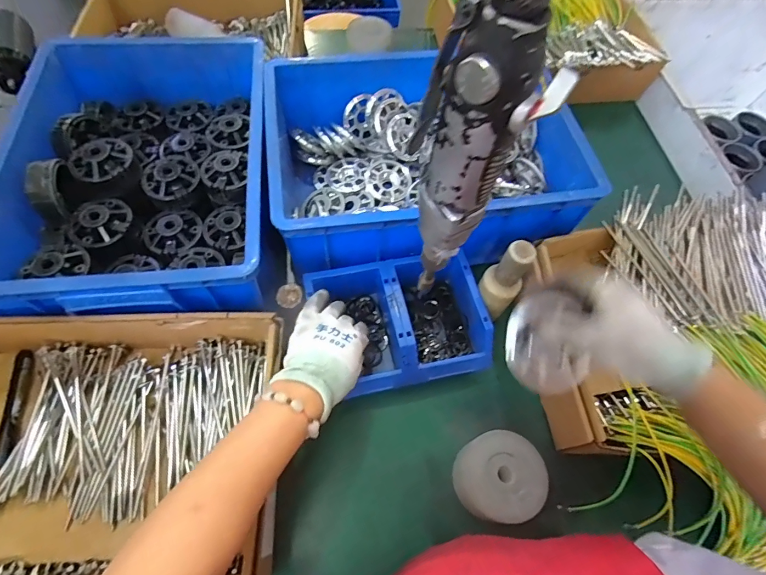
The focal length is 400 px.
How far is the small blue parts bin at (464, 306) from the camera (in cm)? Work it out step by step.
Endpoints: (417, 257), (444, 377)
Real span ~ 16.2 cm
Span in the image = sqrt((444 - 417)**2 + (377 - 257)**2) = 123 px
Distance from the camera = focal length * real span / span in the image = 400 * 16.2 / 123 = 52.7 cm
